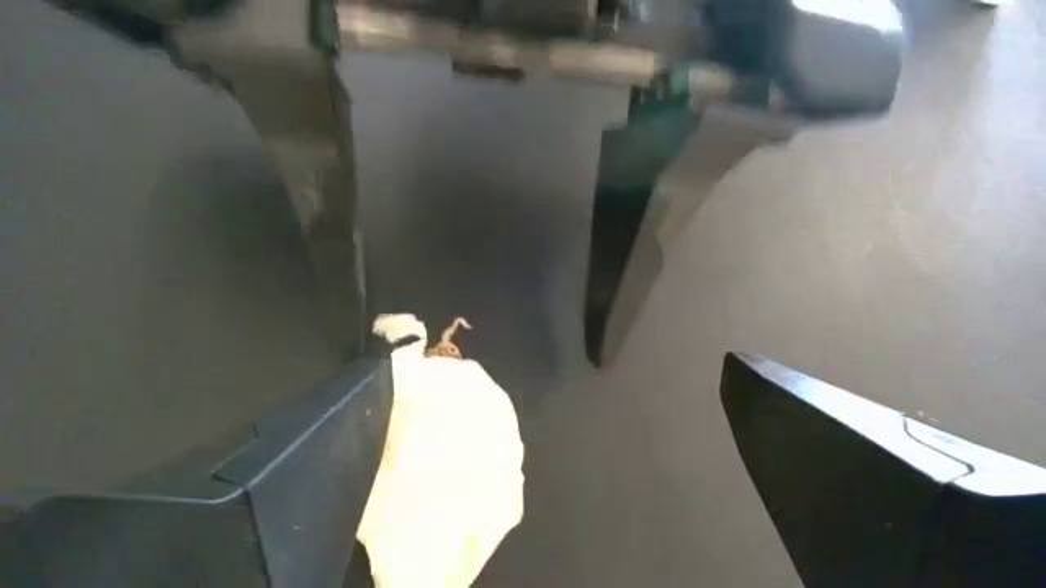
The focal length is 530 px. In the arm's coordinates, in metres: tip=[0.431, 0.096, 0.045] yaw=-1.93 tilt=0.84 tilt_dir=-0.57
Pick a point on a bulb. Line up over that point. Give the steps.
Bulb: pixel (442, 466)
Spot straight below the gripper: (515, 435)
Offset right in the picture ≈ -0.024 m
Offset up in the picture ≈ -0.015 m
Picture right, in the arm's axes = (cos(yaw), sin(yaw)) = (cos(-1.93), sin(-1.93)) = (-0.352, -0.936)
Picture up, in the arm's axes = (-sin(yaw), cos(yaw)) = (0.936, -0.352)
Move = offset right × picture right + offset up × picture up = -0.024 × (-0.352, -0.936) + (-0.015) × (0.936, -0.352) = (-0.006, 0.028) m
Goal = tip + move = (0.431, 0.096) + (-0.006, 0.028) = (0.425, 0.124) m
Length of the move = √((-0.006)² + 0.028²) = 0.029 m
Lined up before the move (within 0.02 m)? 0.029 ≥ 0.02, so no
